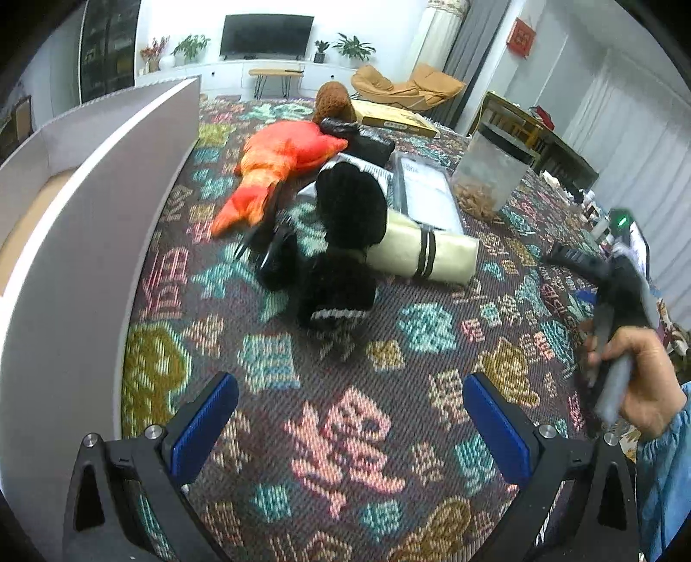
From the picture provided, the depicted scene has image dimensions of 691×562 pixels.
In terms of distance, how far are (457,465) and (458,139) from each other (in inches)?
26.82

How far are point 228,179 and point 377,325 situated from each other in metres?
0.21

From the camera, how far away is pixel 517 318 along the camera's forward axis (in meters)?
0.22

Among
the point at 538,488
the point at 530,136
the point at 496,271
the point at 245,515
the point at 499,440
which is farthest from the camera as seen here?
the point at 530,136

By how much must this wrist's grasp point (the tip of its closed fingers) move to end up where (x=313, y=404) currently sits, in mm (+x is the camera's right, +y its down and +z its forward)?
(-20, 23, 7)

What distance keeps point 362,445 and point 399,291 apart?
11.6 cm

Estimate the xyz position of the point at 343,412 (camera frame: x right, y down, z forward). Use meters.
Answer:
(-0.003, 0.064, 0.140)

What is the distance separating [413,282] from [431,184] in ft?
0.54

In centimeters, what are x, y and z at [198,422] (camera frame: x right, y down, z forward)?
(-4.9, 4.1, 7.1)

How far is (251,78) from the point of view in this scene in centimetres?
169.4

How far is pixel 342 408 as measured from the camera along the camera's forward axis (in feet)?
0.46

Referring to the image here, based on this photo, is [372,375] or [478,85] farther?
[478,85]

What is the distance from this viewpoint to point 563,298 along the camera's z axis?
0.27 meters

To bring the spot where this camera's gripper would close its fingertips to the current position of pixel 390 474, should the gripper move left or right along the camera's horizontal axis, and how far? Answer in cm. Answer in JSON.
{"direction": "right", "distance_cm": 2.3}

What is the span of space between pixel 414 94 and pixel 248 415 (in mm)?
2024

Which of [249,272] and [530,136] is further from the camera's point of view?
[530,136]

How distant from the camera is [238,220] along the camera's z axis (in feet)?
0.67

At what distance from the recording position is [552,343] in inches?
8.41

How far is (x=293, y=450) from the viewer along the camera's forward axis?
12.1 centimetres

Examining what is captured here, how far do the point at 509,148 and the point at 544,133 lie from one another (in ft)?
6.70

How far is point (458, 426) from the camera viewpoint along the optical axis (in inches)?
5.84

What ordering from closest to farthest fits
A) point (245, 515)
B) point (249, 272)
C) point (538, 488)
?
1. point (538, 488)
2. point (245, 515)
3. point (249, 272)

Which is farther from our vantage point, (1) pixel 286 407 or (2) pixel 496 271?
(2) pixel 496 271

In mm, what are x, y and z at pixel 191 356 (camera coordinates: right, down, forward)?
(-93, 34, 134)

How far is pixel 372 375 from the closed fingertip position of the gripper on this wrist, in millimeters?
32

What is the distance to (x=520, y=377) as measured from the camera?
181mm

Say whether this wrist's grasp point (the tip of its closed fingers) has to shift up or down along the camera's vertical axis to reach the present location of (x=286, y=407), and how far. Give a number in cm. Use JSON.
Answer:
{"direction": "down", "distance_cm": 2.4}
